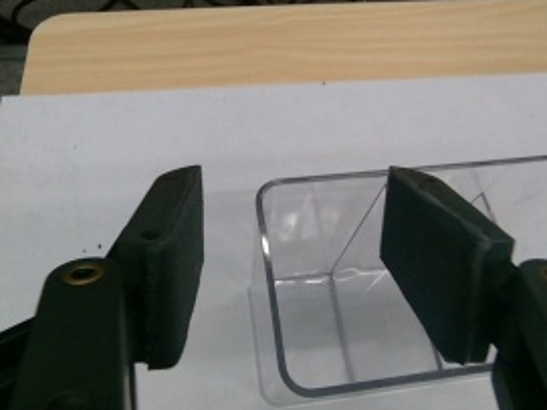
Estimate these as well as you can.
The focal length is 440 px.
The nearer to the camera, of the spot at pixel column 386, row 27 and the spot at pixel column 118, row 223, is the spot at pixel column 118, row 223.
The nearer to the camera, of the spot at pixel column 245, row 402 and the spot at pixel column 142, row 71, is the spot at pixel column 245, row 402.
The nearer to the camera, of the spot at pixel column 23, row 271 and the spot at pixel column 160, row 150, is the spot at pixel column 23, row 271.
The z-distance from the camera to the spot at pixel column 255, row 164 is 0.25 m.
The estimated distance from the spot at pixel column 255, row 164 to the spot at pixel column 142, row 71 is 0.11 m.
